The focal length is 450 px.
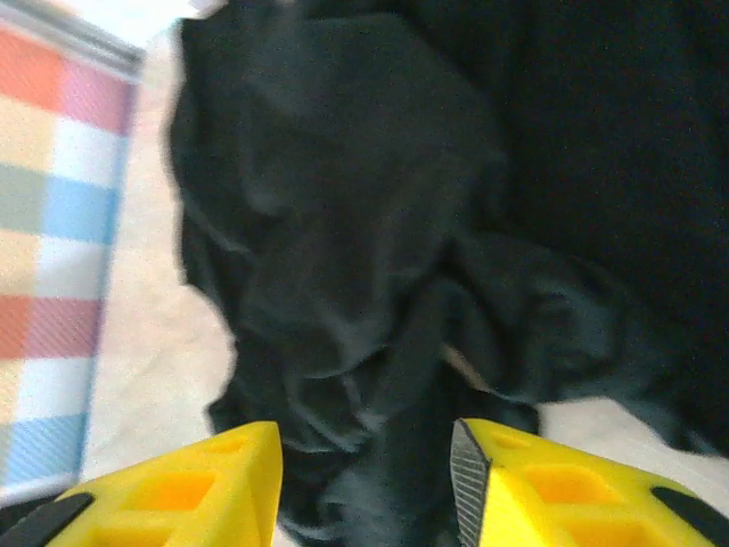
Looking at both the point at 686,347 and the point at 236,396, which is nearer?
the point at 686,347

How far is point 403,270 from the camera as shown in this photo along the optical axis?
27.6 centimetres

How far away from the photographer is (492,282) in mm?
259

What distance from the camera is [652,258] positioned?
0.23m

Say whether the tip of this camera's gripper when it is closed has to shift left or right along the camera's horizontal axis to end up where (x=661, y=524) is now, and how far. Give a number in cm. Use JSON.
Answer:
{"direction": "right", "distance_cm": 3.5}

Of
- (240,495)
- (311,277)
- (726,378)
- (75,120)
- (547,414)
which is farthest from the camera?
(75,120)

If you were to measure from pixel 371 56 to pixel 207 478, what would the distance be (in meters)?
0.32

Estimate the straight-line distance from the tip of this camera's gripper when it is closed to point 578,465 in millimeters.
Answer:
41

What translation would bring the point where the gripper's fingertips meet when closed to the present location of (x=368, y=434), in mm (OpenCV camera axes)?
(5, 79, 226)

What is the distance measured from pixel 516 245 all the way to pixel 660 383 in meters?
0.10

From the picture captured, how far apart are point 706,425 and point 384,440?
167mm

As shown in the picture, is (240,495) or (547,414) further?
(547,414)

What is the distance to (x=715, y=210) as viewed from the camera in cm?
21.7

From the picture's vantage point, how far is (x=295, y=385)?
1.171 feet

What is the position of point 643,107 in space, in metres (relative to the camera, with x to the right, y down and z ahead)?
(0.153, -0.090, 0.238)

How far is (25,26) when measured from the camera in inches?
23.43

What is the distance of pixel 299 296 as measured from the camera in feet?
1.25

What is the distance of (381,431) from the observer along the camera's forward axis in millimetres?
283

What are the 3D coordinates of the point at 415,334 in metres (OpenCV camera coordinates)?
(0.034, 0.036, 0.273)

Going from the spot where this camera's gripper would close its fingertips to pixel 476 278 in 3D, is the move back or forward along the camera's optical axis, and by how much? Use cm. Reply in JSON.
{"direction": "forward", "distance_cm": 16.9}

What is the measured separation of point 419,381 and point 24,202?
62.5cm

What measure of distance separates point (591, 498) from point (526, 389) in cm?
19.9

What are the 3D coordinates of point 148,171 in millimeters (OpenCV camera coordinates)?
(-280, -138, 592)

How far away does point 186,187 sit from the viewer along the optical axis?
47.5 centimetres

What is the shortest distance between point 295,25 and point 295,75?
40 millimetres

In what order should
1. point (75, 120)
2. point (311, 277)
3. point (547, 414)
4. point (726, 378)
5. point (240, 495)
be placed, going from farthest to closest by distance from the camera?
point (75, 120), point (311, 277), point (547, 414), point (726, 378), point (240, 495)
